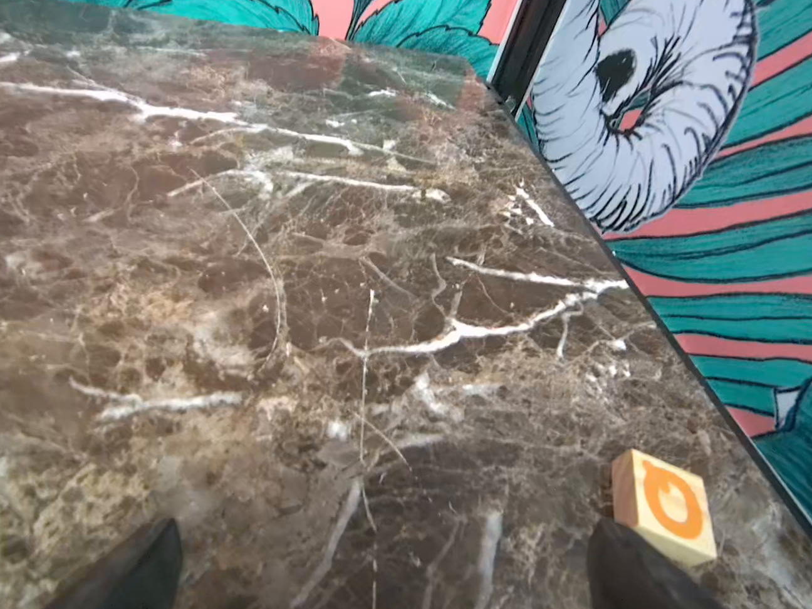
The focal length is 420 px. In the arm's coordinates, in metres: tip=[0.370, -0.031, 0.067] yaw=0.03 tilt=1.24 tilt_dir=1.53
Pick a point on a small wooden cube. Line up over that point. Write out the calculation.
Small wooden cube: pixel (659, 499)
Going straight down, the gripper lands at: (349, 598)
Offset right in the picture ≈ 0.115 m
Offset up in the picture ≈ 0.033 m
Picture right, in the arm's axes = (cos(yaw), sin(yaw)) = (cos(0.03), sin(0.03)) = (1.000, 0.030)
Picture up, in the arm's axes = (-sin(yaw), cos(yaw)) = (-0.030, 1.000)
Move = offset right × picture right + offset up × picture up = 0.115 × (1.000, 0.030) + 0.033 × (-0.030, 1.000) = (0.114, 0.036) m
Goal = tip + move = (0.370, -0.031) + (0.114, 0.036) = (0.484, 0.005) m
Length of the move = √(0.114² + 0.036²) = 0.120 m
Already lined up (within 0.02 m)? 0.120 ≥ 0.02, so no
